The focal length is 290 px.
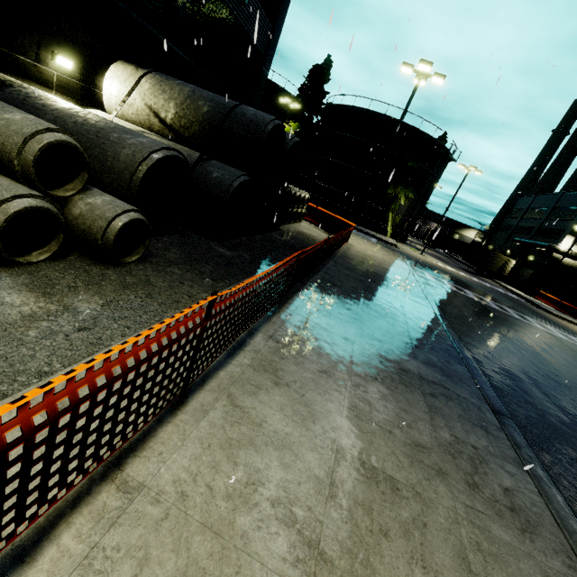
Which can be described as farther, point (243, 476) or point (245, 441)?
point (245, 441)

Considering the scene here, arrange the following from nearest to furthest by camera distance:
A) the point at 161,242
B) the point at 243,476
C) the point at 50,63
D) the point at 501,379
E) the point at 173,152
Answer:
the point at 243,476, the point at 173,152, the point at 161,242, the point at 501,379, the point at 50,63

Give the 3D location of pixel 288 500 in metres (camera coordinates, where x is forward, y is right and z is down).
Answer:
(2.25, 0.00, 1.65)

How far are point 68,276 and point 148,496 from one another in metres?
3.40

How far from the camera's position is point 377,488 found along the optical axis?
104 inches

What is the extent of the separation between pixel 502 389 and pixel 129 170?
30.2 feet

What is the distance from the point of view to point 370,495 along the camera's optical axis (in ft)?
8.40

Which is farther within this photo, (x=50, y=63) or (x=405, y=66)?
(x=405, y=66)

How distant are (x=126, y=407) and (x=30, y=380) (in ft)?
4.44

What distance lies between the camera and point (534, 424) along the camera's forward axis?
221 inches

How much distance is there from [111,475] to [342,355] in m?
3.39

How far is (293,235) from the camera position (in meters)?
13.5

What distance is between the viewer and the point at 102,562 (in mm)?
1573

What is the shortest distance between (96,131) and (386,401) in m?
7.30

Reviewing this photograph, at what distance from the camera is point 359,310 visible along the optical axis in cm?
695

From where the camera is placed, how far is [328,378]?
3.94 m

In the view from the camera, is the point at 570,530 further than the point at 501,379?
No

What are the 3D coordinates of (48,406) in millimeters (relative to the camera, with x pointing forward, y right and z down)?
(1266, -1054, 516)

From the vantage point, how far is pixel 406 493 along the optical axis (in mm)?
2719

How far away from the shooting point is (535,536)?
2836 millimetres

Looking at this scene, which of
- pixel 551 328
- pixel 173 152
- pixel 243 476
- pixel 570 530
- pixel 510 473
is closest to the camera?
pixel 243 476

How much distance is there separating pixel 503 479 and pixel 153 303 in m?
5.03

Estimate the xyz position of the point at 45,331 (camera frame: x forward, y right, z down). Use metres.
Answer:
(3.03, -2.55, 0.45)
